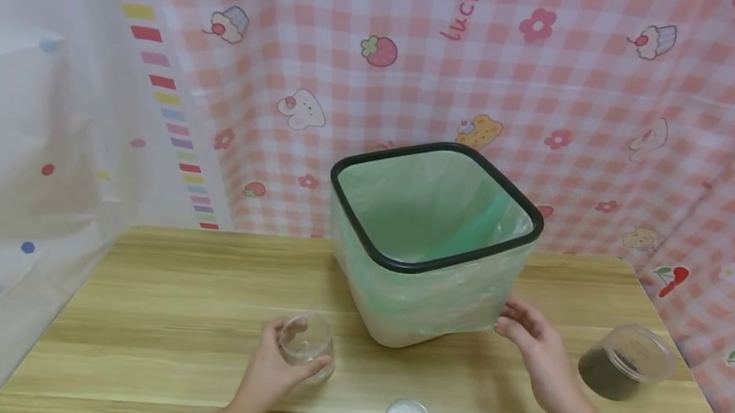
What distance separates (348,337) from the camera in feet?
1.928

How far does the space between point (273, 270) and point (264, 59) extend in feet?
1.298

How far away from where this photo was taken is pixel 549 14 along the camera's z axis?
1.420 ft

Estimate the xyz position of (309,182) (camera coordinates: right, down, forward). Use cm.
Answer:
(-9.7, -4.4, 65.7)

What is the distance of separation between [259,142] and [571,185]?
0.507 meters

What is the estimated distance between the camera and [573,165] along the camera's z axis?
0.577 metres

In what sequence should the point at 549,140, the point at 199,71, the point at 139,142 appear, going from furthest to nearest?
the point at 139,142 → the point at 549,140 → the point at 199,71

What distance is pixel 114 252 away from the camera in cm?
71.0

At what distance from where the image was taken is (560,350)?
385 mm

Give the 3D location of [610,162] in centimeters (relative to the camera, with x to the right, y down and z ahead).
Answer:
(36.5, -7.4, 56.2)

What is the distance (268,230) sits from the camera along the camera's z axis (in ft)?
2.521

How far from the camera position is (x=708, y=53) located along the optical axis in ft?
1.481

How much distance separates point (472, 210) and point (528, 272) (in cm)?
26.5

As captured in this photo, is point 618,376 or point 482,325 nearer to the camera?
point 482,325

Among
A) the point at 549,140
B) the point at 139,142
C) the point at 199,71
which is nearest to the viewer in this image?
the point at 199,71

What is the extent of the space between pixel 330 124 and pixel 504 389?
1.643 feet

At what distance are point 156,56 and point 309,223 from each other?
0.373 meters

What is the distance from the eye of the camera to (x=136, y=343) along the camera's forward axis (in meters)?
0.589

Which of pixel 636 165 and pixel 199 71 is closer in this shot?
pixel 199 71

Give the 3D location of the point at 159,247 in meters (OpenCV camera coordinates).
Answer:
(-0.386, 0.085, 0.728)

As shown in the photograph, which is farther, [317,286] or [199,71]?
[317,286]

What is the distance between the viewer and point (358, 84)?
51.3 cm

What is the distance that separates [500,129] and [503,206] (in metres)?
0.137
